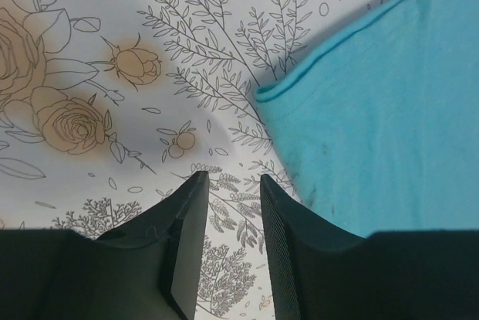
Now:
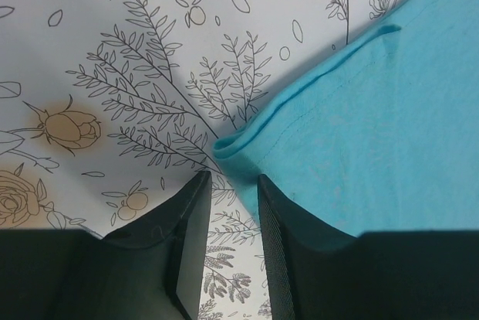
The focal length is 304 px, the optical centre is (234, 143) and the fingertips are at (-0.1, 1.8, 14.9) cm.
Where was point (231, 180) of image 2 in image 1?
[268, 129]
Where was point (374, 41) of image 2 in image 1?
[408, 0]
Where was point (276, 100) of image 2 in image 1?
[314, 52]
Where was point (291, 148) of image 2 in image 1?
[325, 101]
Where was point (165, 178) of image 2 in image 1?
[211, 120]
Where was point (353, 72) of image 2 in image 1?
[386, 30]
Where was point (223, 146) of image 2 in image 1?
[263, 93]
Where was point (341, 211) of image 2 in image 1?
[368, 171]
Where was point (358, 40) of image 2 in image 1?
out of view
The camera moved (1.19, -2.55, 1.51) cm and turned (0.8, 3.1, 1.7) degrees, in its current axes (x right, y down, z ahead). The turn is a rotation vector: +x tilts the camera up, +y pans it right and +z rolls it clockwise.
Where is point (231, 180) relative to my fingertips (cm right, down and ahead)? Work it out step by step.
Same point in image 1: (268, 129)
Lens distortion: small
With the camera's turn undone = (268, 129) rotated by (-0.8, -3.1, -1.7) degrees = (251, 133)
Parallax in y = 133 - 180 = -47 px
Pixels from centre = 133 - 143 = -10 px
Depth = (focal length * move down - pixels from centre * move ahead) / parallax = (304 * (-2.55) - (-10) * 1.51) / (-47) = (-775.2 - (-15.1)) / (-47) = -760.1 / (-47) = 16.2 cm
Right of the camera = (x - centre x) * depth / focal length = (231 - 234) * 16.2 / 304 = -0.2 cm
Down from the camera = (y - centre y) * depth / focal length = (180 - 143) * 16.2 / 304 = 2.0 cm
Offset = (right, down, depth) - fingertips = (-0.2, 2.0, 16.2) - (-0.1, 1.8, 14.9) = (-0.1, 0.2, 1.3) cm
Between the fingers? maybe
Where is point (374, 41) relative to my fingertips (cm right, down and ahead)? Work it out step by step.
Same point in image 1: (408, 0)
Lens distortion: small
With the camera's turn undone = (408, 0) rotated by (-0.8, -3.1, -1.7) degrees = (382, 4)
Parallax in y = 4 - 41 = -37 px
Pixels from centre = 4 - 143 = -139 px
Depth = (focal length * move down - pixels from centre * move ahead) / parallax = (304 * (-2.55) - (-139) * 1.51) / (-37) = (-775.2 - (-209.89)) / (-37) = -565.31 / (-37) = 15.3 cm
Right of the camera = (x - centre x) * depth / focal length = (374 - 234) * 15.3 / 304 = 7.0 cm
Down from the camera = (y - centre y) * depth / focal length = (41 - 143) * 15.3 / 304 = -5.1 cm
Offset = (right, down, depth) - fingertips = (7.0, -5.1, 15.3) - (-0.1, 1.8, 14.9) = (7.1, -6.9, 0.4) cm
Between the fingers? no
